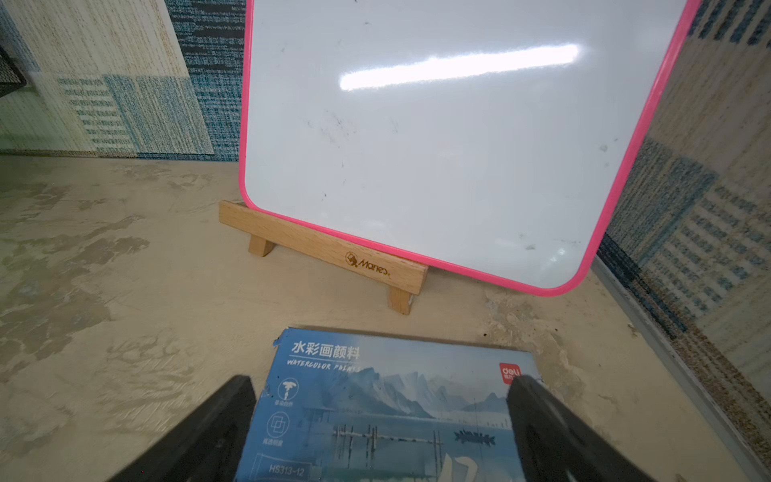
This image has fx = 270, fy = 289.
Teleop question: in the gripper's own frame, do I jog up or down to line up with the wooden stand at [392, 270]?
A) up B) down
B)
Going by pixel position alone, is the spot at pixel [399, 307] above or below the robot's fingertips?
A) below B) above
B)
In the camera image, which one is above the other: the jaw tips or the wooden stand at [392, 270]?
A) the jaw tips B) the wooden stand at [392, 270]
B)
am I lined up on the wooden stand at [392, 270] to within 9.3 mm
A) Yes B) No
B)
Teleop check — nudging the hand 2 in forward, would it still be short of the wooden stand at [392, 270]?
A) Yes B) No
A)
